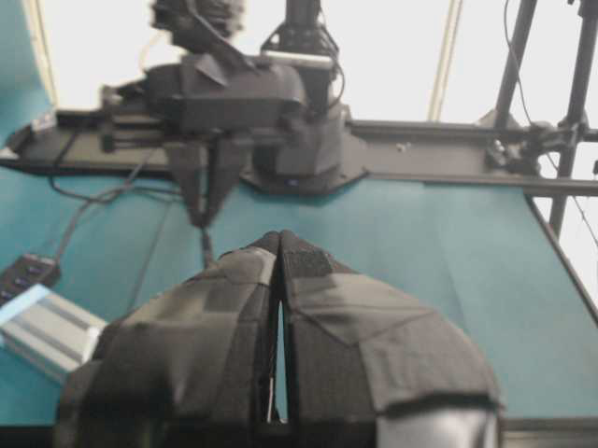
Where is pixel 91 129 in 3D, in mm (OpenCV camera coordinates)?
(-300, -138, 906)

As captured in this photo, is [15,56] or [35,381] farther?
[15,56]

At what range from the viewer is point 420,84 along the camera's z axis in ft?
4.476

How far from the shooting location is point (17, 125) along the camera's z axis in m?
0.852

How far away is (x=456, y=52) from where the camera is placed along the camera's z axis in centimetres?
131.9

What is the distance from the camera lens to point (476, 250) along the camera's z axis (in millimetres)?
685

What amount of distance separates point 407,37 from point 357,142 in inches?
21.68

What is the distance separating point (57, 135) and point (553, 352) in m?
0.721

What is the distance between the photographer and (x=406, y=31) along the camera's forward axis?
1.296 metres

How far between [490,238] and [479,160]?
191 mm

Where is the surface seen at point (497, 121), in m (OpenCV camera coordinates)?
(0.316, -0.148, 0.897)

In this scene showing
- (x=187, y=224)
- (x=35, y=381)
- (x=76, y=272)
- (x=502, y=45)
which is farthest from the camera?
(x=502, y=45)

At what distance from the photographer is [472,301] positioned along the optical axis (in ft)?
2.012

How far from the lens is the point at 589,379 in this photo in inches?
20.96

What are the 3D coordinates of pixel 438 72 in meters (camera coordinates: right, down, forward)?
(0.341, -0.334, 1.346)

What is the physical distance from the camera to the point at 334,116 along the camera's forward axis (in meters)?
0.753

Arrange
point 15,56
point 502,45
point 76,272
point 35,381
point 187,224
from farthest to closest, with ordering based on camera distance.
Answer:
1. point 502,45
2. point 15,56
3. point 187,224
4. point 76,272
5. point 35,381

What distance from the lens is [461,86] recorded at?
1.362 metres

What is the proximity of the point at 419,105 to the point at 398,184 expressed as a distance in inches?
25.59

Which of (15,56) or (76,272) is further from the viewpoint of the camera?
(15,56)

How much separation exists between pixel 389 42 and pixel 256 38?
29.8cm

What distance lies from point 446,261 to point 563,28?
0.840 metres

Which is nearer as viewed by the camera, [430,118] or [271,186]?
[271,186]
